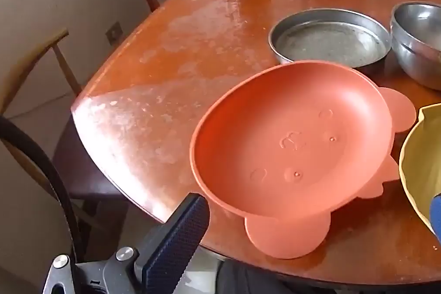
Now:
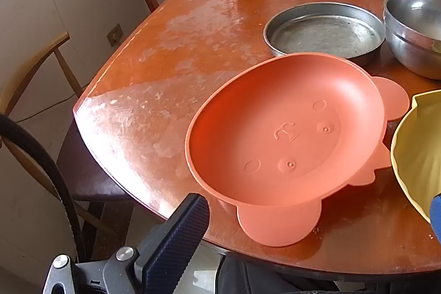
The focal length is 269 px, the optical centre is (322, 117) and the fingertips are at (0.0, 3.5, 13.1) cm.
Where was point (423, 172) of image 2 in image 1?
[429, 185]
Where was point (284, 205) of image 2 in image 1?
[291, 216]
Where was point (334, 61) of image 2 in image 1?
[341, 70]
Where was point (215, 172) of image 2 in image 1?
[220, 180]
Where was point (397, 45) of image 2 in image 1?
[403, 55]
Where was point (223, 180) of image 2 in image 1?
[228, 189]
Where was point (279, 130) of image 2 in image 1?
[285, 139]
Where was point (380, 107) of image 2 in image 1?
[387, 119]
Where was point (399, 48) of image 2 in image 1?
[405, 59]
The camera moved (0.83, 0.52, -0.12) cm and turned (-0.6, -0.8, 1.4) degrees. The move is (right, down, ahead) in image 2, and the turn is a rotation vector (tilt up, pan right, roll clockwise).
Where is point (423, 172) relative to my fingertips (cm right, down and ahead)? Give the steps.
In image 1: (429, 185)
Lens distortion: too large to triangulate
Depth ≈ 17.4 cm
Right of the camera ≈ 7.0 cm
Down from the camera ≈ 3.8 cm
From the fingertips = (right, down, depth) - fingertips = (7.0, 3.8, 17.4) - (0.0, 3.5, 13.1) = (7.0, 0.3, 4.3) cm
Between the fingers? no
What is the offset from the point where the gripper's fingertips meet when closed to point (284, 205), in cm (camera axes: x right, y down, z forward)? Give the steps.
In image 1: (291, 216)
Lens distortion: too large to triangulate
Depth ≈ 15.6 cm
Right of the camera ≈ -2.3 cm
Down from the camera ≈ 5.3 cm
From the fingertips = (right, down, depth) - fingertips = (-2.3, 5.3, 15.6) - (0.0, 3.5, 13.1) = (-2.3, 1.8, 2.5) cm
Between the fingers? no
